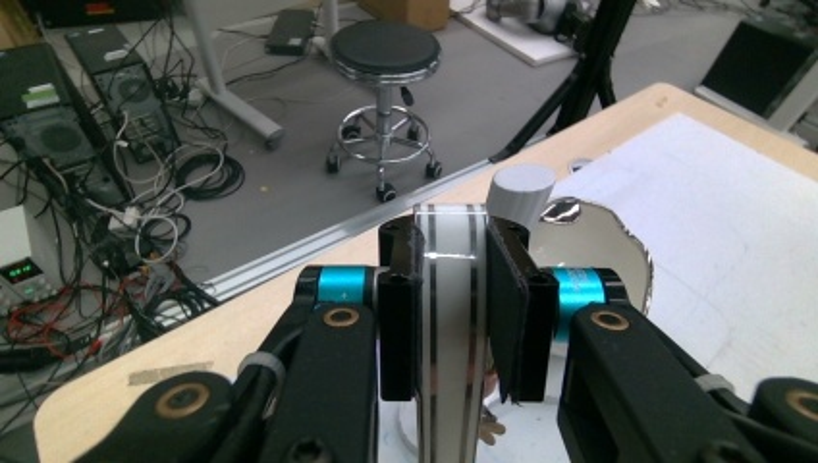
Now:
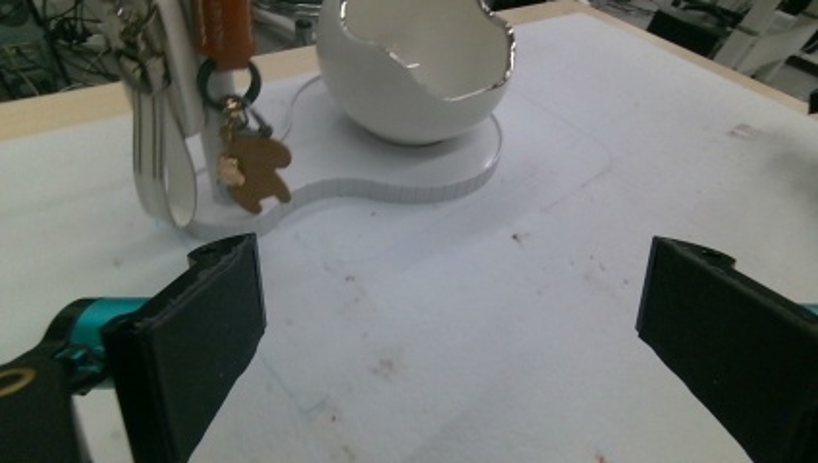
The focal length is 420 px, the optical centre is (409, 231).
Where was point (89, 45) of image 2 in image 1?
[190, 100]
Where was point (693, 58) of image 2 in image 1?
[795, 159]
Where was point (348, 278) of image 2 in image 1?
out of view
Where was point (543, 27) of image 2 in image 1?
[644, 145]
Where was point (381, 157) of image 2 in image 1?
hidden
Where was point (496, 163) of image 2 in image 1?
hidden
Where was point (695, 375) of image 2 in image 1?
on the gripper
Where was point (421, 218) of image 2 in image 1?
hidden
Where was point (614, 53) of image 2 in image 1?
[717, 171]
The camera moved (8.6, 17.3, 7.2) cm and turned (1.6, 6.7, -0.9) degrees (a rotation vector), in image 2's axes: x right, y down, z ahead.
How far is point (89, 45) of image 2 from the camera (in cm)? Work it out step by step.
Same point in image 1: (190, 100)
Lens distortion: small
Without the rotation = (190, 100) rotated by (-1.6, -6.7, 0.9) degrees = (128, 100)
Parallax in y = 100 - 45 = 55 px
Pixels from centre = 100 - 231 = -131 px
Depth = (focal length · move down - pixels from centre · move ahead) / parallax = (420 · 17.3 - (-131) · 7.2) / 55 = (7266 - (-943.2)) / 55 = 8209.2 / 55 = 149.3 cm
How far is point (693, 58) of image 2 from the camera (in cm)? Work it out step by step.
Same point in image 1: (795, 159)
Lens distortion: small
Without the rotation = (795, 159) rotated by (-1.6, -6.7, 0.9) degrees = (712, 182)
Parallax in y = 182 - 58 = 124 px
Pixels from centre = 182 - 231 = -49 px
Depth = (focal length · move down - pixels from centre · move ahead) / parallax = (420 · 17.3 - (-49) · 7.2) / 124 = (7266 - (-352.8)) / 124 = 7618.8 / 124 = 61.4 cm
